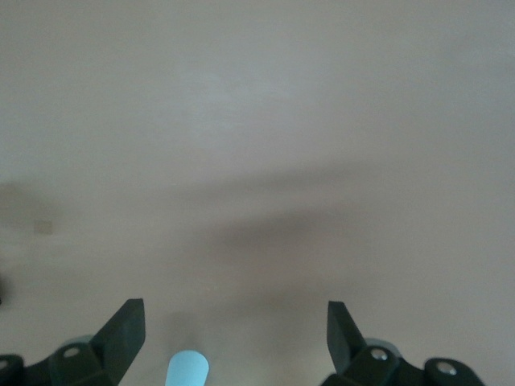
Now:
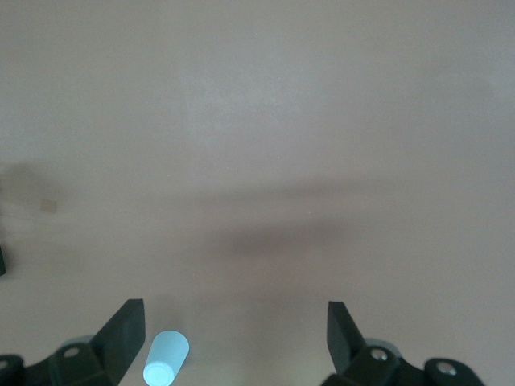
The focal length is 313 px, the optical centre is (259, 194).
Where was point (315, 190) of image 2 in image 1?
[333, 187]
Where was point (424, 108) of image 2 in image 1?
[444, 89]
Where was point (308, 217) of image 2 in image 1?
[327, 216]
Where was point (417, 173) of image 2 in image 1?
[440, 160]
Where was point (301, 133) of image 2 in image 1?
[314, 127]
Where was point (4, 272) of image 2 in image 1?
[1, 302]
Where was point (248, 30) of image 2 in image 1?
[249, 17]
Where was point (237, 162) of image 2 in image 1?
[247, 163]
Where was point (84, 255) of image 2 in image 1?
[86, 277]
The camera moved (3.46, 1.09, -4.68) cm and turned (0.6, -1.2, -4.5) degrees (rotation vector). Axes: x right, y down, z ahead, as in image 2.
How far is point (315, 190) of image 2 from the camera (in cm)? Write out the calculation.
Match in image 1: (333, 187)
Lens distortion: small
Corrected for the turn = (333, 187) rotated by (-0.6, 1.2, 4.5) degrees = (340, 196)
Parallax in x = 340 − 315 = 25 px
Pixels from centre = 340 − 259 = 81 px
Depth = (focal length × move right − pixels from centre × move ahead) ÷ parallax = (313 × 3.46 − 81 × (-4.68)) ÷ 25 = (1082.98 − (-379.08)) ÷ 25 = 1462.06 ÷ 25 = 58.5 cm
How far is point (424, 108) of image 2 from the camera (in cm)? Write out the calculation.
Match in image 1: (444, 89)
Lens distortion: small
Corrected for the turn = (444, 89) rotated by (-0.6, 1.2, 4.5) degrees = (460, 107)
Parallax in x = 460 − 424 = 36 px
Pixels from centre = 460 − 259 = 201 px
Depth = (focal length × move right − pixels from centre × move ahead) ÷ parallax = (313 × 3.46 − 201 × (-4.68)) ÷ 36 = (1082.98 − (-940.68)) ÷ 36 = 2023.66 ÷ 36 = 56.2 cm
